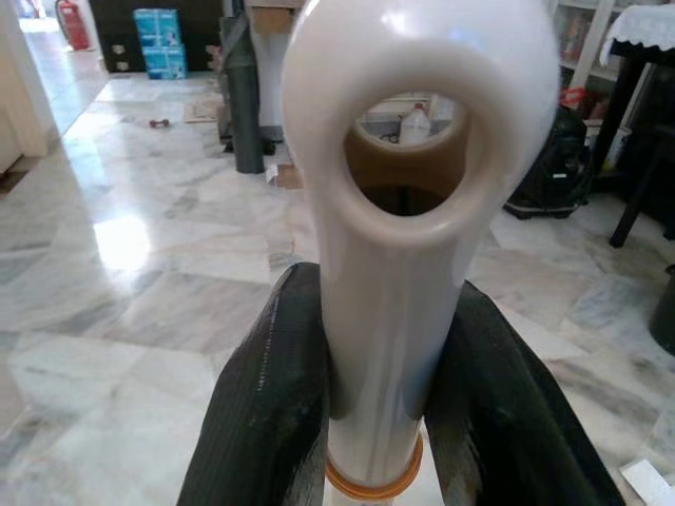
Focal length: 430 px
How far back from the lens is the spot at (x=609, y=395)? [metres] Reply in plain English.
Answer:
The distance between the lens and the spot at (x=609, y=395) is 1.007 m.
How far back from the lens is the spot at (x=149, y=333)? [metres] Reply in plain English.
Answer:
The distance between the lens and the spot at (x=149, y=333) is 1.096 m.
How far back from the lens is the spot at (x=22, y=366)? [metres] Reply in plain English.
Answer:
The distance between the lens and the spot at (x=22, y=366) is 0.994 m.
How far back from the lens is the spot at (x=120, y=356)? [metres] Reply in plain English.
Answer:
The distance between the lens and the spot at (x=120, y=356) is 1.030 m.
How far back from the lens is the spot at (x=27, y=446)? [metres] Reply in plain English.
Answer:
The distance between the lens and the spot at (x=27, y=446) is 0.849 m.
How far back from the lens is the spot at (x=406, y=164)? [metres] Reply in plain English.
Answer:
The distance between the lens and the spot at (x=406, y=164) is 0.065 m.
